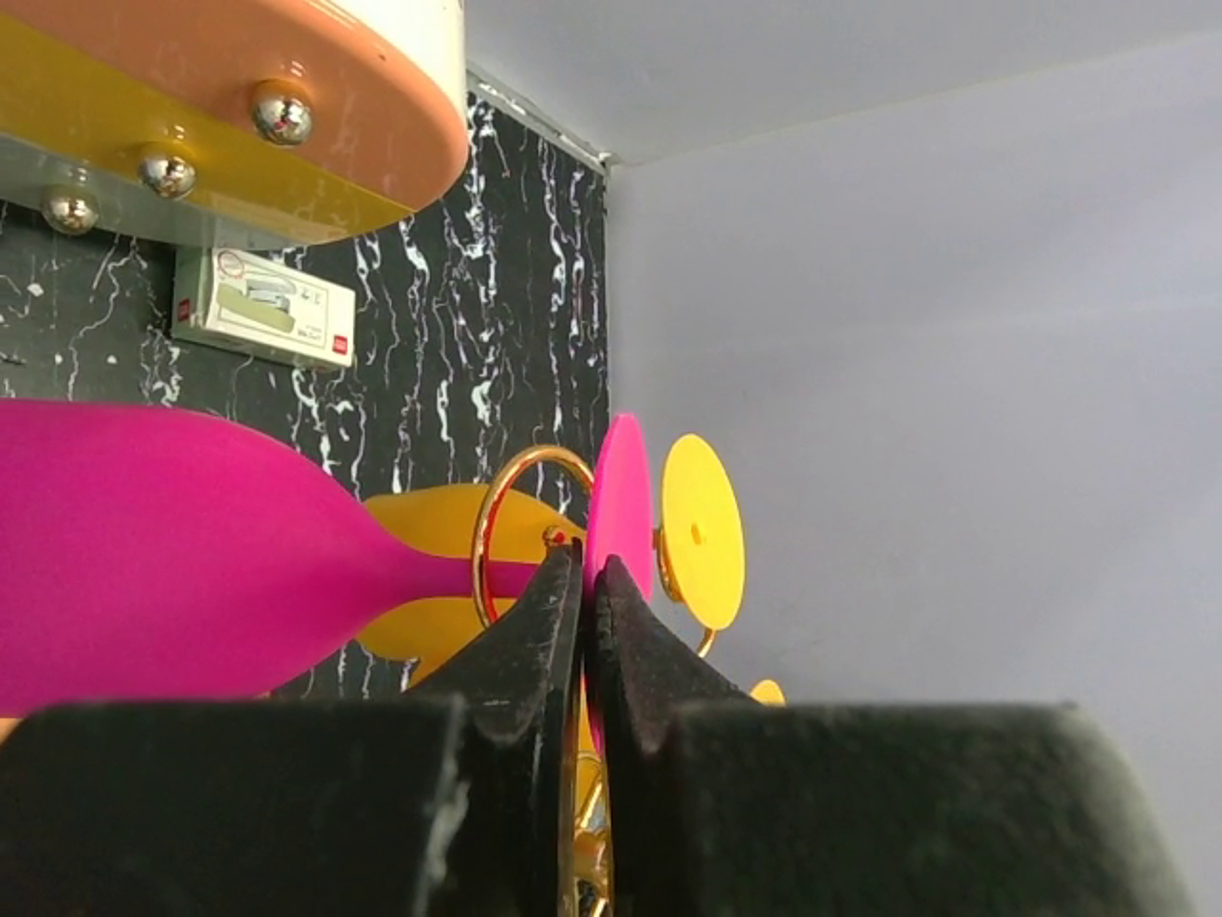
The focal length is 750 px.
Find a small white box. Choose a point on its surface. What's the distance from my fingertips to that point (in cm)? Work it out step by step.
Where the fingertips would meet: pixel (588, 559), depth ~ 14.9 cm
Small white box: pixel (243, 304), depth ~ 44.1 cm
Forward = object depth - fingertip depth = 44.1 - 14.9 = 29.2 cm
Right of the fingertips ~ -20.8 cm
Down from the fingertips ~ -11.3 cm
Total distance = sqrt(forward**2 + right**2 + down**2) = sqrt(29.2**2 + (-20.8)**2 + (-11.3)**2) = 37.6 cm
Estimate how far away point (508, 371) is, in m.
0.722
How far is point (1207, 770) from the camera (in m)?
0.629
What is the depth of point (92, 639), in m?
0.149
